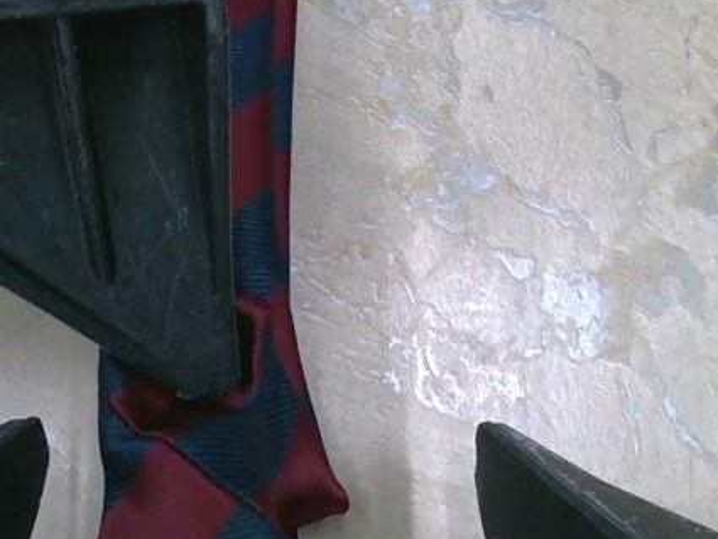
Q1. Are the camera and the surface at 310,83 separated by more than 10 cm? Yes or no?
A1. Yes

Q2. For this image, determine the depth of the surface at 712,495. Answer in a sentence.
A2. The surface at 712,495 appears at a camera distance of 19.0 cm.

Q3. From the surface at 676,46, how far is the surface at 316,526? Answer in a sentence.
A3. The surface at 676,46 and the surface at 316,526 are 17.3 cm apart.

Q4. distance from camera to the surface at 316,526? Answer in a sentence.
A4. The depth of the surface at 316,526 is 17.2 cm.

Q5. what is distance between the surface at 384,102 and the surface at 712,495
Answer in a sentence.
A5. The direct distance between the surface at 384,102 and the surface at 712,495 works out to 13.4 cm.

Q6. Tell me if the surface at 676,46 is beyond 9 cm from the camera. Yes or no?
A6. Yes

